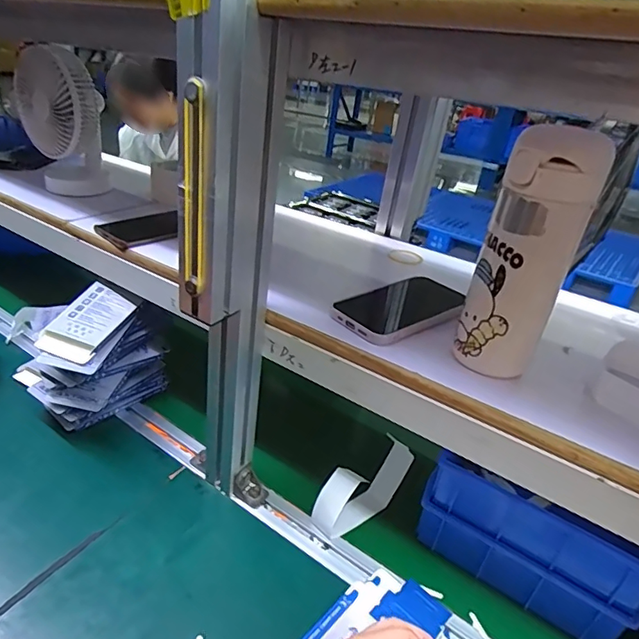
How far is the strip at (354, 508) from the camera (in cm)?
56.6
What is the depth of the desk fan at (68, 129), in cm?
73.1
